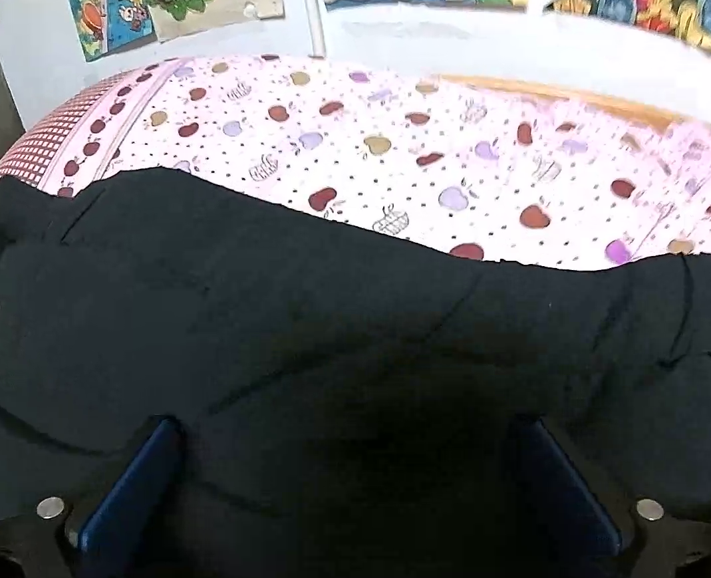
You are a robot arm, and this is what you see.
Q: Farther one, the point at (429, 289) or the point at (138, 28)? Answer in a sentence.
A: Of the point at (429, 289) and the point at (138, 28), the one farther from the camera is the point at (138, 28).
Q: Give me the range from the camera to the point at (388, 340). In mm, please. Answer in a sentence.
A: From the viewpoint of this photo, the point at (388, 340) is 117 millimeters away.
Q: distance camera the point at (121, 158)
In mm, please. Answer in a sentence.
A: The distance between the camera and the point at (121, 158) comes out to 285 millimeters.
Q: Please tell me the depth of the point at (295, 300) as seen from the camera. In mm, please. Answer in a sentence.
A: In camera coordinates, the point at (295, 300) has a depth of 124 millimeters.
